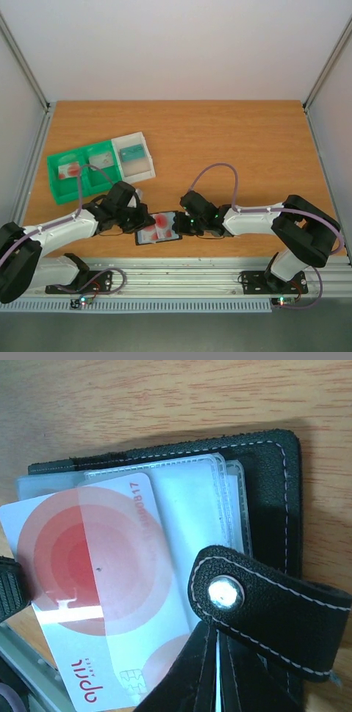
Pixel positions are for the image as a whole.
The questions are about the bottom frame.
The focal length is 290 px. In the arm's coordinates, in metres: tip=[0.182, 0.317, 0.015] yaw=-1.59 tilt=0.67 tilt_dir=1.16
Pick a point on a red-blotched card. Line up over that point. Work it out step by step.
Red-blotched card: pixel (86, 602)
Where the gripper would land: (231, 626)
Gap right in the image ≈ -0.043 m
Gap up in the image ≈ 0.007 m
Image right, in the arm's axes = (cos(yaw), sin(yaw)) = (cos(-1.59), sin(-1.59)) = (-0.019, -1.000)
Image up, in the arm's axes = (-sin(yaw), cos(yaw)) = (1.000, -0.019)
Move = gap right × image right + gap up × image up = -0.043 × (-0.019, -1.000) + 0.007 × (1.000, -0.019) = (0.008, 0.043) m
Goal = tip + move = (0.182, 0.317) + (0.008, 0.043) = (0.190, 0.360) m
Distance to move = √(0.008² + 0.043²) = 0.044 m
Lined up already (within 0.02 m)? 0.044 ≥ 0.02, so no
